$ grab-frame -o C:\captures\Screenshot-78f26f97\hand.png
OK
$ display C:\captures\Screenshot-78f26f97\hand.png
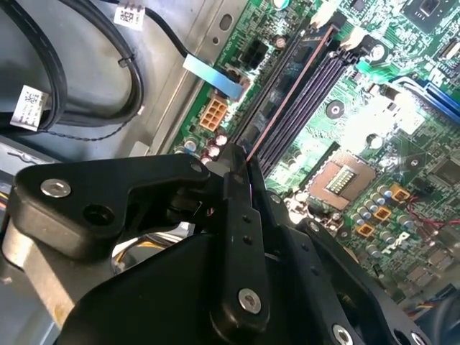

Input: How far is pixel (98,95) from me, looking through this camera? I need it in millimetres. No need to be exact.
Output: Roughly 188 mm.
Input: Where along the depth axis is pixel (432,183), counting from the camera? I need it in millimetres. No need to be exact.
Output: Roughly 210 mm.
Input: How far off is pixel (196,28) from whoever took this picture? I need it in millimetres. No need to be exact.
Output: Roughly 169 mm.
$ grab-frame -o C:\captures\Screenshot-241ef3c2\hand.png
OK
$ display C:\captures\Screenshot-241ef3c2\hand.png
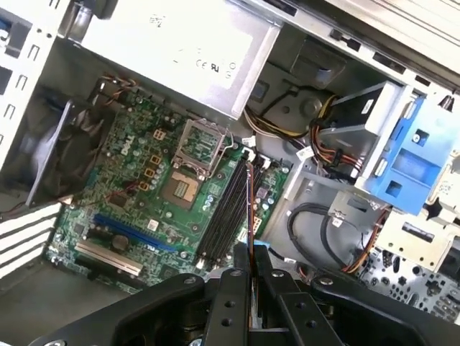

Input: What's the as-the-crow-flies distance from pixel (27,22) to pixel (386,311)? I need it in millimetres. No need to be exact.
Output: Roughly 262 mm.
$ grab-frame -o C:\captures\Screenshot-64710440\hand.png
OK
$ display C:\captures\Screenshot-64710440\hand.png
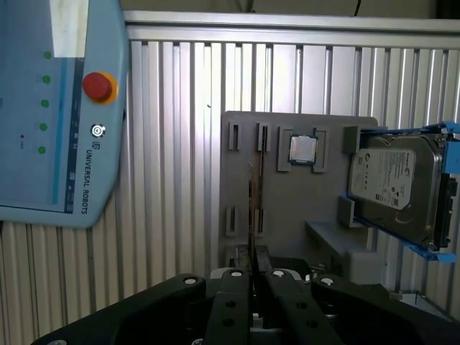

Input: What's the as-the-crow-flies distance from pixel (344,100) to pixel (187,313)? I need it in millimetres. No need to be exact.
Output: Roughly 350 mm.
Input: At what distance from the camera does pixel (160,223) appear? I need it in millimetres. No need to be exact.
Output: Roughly 385 mm.
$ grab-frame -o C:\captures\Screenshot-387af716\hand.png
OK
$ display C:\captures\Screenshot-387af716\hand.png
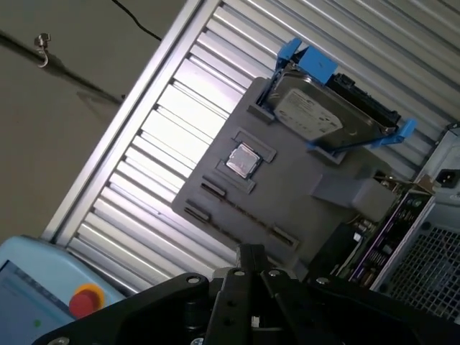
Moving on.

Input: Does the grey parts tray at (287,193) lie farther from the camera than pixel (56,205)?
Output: No.
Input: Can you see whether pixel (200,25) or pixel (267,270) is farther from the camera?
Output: Pixel (200,25).
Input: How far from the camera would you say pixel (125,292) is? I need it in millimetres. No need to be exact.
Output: Roughly 375 mm.
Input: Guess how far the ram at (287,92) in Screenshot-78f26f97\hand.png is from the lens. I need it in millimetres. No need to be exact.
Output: Roughly 170 mm.
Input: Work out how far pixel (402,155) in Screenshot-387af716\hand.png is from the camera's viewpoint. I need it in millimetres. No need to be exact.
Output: Roughly 377 mm.
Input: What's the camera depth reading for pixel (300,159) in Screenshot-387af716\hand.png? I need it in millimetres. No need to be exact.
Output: Roughly 367 mm.
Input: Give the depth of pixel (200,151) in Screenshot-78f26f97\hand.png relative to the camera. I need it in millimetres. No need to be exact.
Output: Roughly 186 mm.
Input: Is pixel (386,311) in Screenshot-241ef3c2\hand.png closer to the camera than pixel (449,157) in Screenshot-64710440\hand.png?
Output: Yes.
